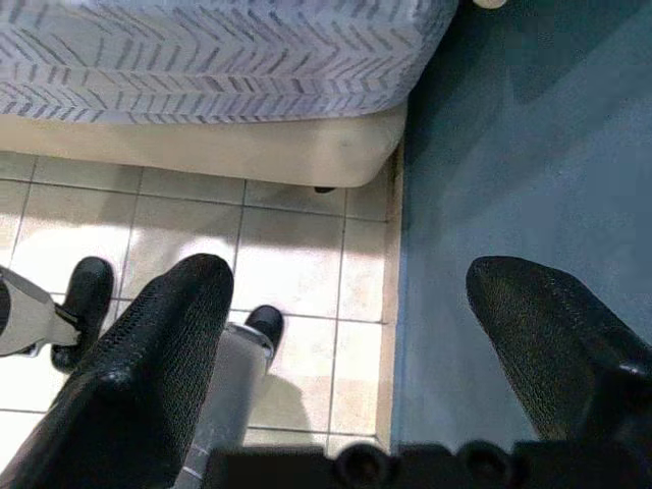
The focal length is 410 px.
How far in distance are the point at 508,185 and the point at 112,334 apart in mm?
359

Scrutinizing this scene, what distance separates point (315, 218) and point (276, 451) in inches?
26.28

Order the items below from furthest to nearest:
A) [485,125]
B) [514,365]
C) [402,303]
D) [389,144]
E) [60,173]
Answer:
[60,173], [402,303], [389,144], [485,125], [514,365]

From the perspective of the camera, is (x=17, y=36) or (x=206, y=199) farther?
(x=206, y=199)

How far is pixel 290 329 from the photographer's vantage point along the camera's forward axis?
0.684 m

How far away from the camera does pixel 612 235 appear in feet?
0.804

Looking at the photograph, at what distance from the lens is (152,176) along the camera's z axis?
2.309ft

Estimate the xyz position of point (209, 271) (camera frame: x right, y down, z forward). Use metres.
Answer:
(-0.025, 0.006, 0.089)

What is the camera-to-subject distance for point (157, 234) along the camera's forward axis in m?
0.690

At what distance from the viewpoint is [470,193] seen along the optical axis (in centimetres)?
43.2

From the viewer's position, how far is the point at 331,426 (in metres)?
0.664

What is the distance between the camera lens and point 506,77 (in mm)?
379

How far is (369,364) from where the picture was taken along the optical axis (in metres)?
0.686

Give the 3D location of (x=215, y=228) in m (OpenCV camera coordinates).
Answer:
(-0.186, -0.023, 0.700)

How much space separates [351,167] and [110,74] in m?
0.312

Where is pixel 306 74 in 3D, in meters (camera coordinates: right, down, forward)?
(-0.017, -0.156, 0.382)

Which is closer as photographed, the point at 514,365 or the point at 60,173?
the point at 514,365

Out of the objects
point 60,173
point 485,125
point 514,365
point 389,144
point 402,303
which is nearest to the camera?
point 514,365

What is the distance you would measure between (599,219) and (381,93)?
24.0 cm

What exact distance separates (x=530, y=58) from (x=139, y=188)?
0.606 m

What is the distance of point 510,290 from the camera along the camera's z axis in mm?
85

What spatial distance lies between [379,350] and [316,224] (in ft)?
0.784

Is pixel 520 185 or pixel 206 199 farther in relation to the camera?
pixel 206 199
